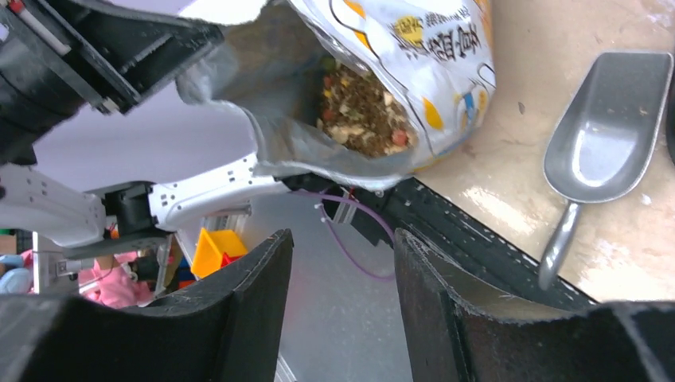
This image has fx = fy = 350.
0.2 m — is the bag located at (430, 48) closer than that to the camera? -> no
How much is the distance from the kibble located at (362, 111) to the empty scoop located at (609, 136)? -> approximately 243 mm
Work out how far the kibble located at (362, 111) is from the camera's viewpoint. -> approximately 352 mm
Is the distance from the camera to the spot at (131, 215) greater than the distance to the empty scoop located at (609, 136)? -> yes
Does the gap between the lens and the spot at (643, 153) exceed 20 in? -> no
